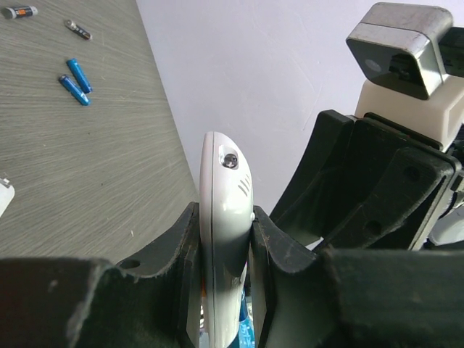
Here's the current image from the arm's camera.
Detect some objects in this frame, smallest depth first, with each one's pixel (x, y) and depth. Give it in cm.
1. white plastic object: [226, 215]; 9.7 cm
2. white plastic object: [7, 191]; 21.7 cm
3. blue battery: [65, 80]; 32.4 cm
4. blue battery: [74, 67]; 34.6 cm
5. black and silver battery: [70, 24]; 36.5 cm

